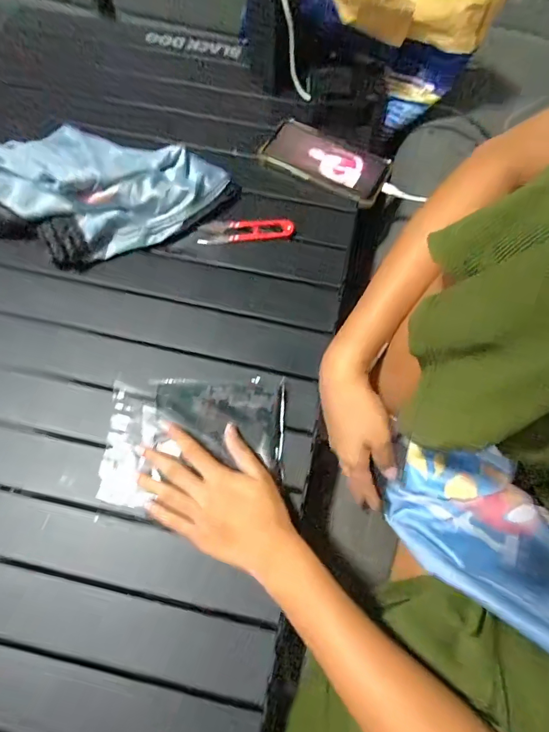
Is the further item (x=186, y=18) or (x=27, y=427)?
(x=186, y=18)

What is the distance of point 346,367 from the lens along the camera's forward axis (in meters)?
0.364

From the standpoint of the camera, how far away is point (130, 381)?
1.441ft

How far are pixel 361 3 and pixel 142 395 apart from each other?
21.75 inches

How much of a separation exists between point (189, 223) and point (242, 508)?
0.342 m

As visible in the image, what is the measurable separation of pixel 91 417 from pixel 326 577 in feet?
0.899

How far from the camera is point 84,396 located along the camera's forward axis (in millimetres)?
432

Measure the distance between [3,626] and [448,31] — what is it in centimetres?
82.5

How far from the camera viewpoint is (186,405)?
1.362 feet

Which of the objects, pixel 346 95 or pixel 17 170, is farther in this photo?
pixel 346 95

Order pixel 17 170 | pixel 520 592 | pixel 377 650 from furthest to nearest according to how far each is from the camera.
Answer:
pixel 17 170 > pixel 520 592 > pixel 377 650

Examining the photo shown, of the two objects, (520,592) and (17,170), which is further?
(17,170)

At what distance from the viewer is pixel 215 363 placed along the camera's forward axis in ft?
1.480

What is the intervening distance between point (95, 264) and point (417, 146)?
526 millimetres

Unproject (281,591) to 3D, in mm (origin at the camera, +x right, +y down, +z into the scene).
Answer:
(5, 174, 317)

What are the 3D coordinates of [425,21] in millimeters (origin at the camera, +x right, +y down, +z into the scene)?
(197, -448, 537)

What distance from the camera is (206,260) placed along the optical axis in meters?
0.500

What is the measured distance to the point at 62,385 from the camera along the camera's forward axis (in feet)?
1.427

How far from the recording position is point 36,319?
1.519 ft

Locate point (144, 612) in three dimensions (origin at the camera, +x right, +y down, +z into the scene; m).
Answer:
(-0.119, 0.225, 0.376)

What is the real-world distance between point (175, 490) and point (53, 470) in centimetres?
13.0

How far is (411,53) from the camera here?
614 mm

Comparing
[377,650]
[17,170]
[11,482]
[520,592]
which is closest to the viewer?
[377,650]
